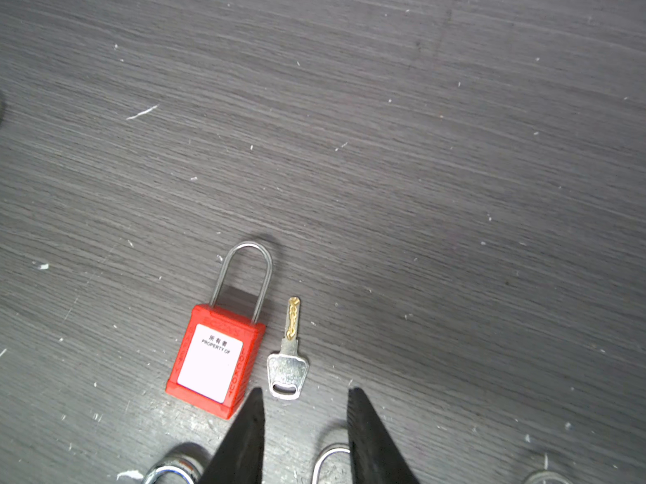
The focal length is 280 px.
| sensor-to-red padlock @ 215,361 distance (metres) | 0.14 |
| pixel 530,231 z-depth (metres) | 0.17 |
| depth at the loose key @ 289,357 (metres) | 0.16 |
